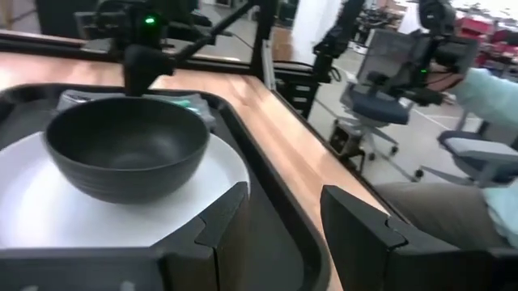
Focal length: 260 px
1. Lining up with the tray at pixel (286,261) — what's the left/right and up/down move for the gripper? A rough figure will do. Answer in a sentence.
The sideways and vertical offset from the gripper's axis to the tray at pixel (286,261) is 2cm to the right and 15cm down.
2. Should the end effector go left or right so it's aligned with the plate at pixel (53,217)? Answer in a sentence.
From the hand's current position, the plate is to the left.
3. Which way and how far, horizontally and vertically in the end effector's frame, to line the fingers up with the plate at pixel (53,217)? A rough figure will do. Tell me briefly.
It's 21cm to the left and 9cm down.
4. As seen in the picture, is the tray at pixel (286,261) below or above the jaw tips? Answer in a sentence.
The tray at pixel (286,261) appears below the jaw tips in the picture.
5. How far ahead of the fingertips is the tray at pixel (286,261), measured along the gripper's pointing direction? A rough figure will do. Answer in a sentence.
Along the tool axis, the tray at pixel (286,261) sits beyond the tool tip by 12cm.
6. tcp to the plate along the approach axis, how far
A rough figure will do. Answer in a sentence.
The approach depth from the fingertips to the plate is about 11cm.
